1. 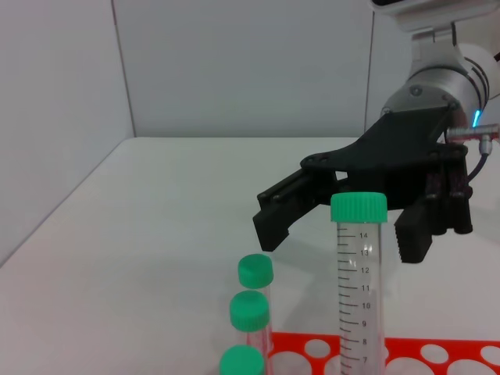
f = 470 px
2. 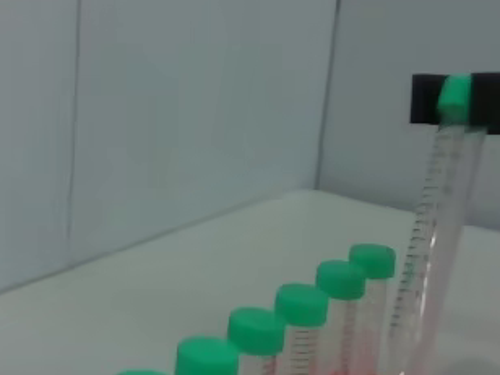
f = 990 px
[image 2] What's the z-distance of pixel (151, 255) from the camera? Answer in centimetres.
In camera coordinates, pixel (151, 255) has a depth of 76.1cm.
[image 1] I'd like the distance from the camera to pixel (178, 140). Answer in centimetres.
The depth of pixel (178, 140) is 76.6cm.
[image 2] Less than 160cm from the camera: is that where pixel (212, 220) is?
Yes
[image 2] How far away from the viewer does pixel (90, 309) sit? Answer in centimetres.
From the lens, pixel (90, 309) is about 64.6cm away.
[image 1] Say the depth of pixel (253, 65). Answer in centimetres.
The range from the camera to pixel (253, 65) is 72.9cm.
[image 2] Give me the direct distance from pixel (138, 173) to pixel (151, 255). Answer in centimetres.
The distance from pixel (138, 173) to pixel (151, 255) is 6.5cm.
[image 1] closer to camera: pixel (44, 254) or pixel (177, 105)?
Between pixel (44, 254) and pixel (177, 105), the lens is nearest to pixel (44, 254).
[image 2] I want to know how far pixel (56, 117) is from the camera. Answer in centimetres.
Measured from the camera, pixel (56, 117) is 65.8cm away.
